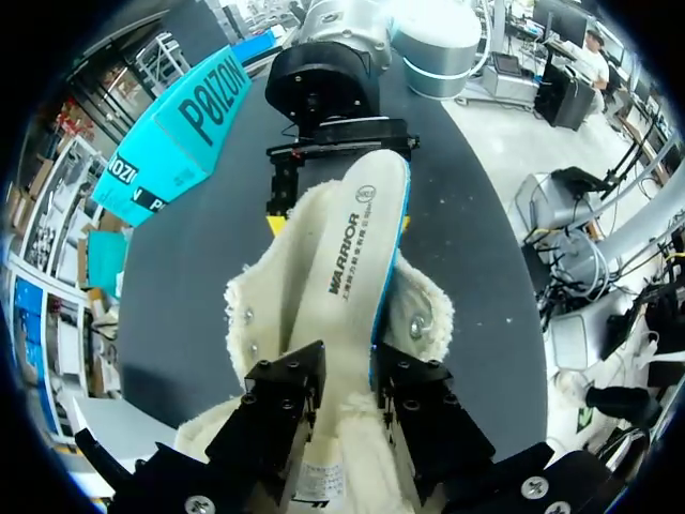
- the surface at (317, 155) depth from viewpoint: 192mm
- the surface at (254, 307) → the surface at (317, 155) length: 147mm
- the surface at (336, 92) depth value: 117mm
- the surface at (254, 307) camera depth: 118mm
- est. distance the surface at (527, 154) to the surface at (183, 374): 1801mm
